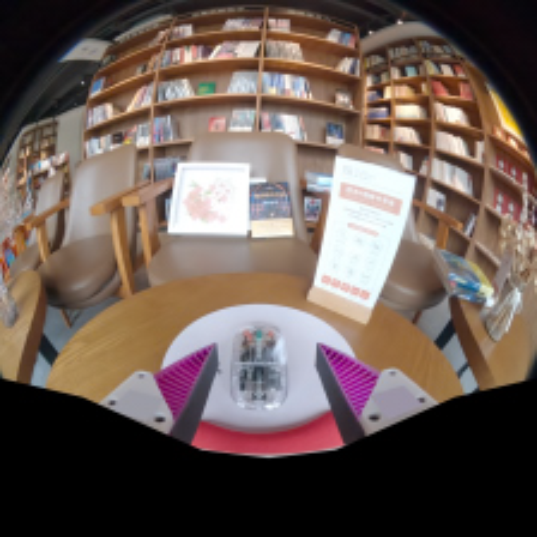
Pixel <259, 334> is 1.4 inches above the tabletop.
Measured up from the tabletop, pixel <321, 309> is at 0.0 inches.
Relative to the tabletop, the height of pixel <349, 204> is 6.3 inches.
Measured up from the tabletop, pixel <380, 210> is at 6.5 inches.
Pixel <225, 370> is 0.0 inches above the tabletop.
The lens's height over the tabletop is 8.7 inches.
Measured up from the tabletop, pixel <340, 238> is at 4.4 inches.
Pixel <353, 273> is 2.7 inches above the tabletop.
